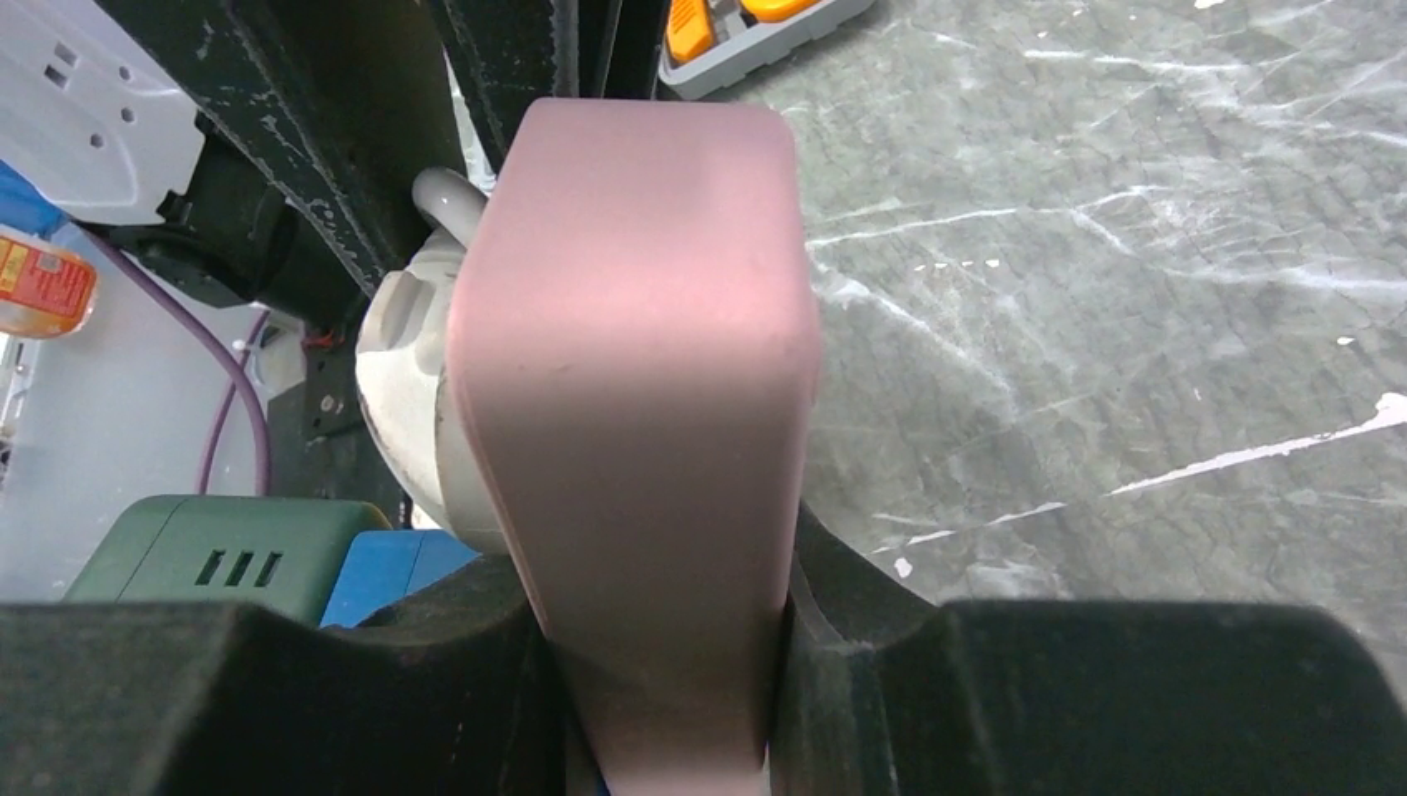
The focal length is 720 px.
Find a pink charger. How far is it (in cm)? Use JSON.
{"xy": [632, 357], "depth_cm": 5.2}
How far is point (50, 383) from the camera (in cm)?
66.5
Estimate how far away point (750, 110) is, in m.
0.076
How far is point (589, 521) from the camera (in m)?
0.064
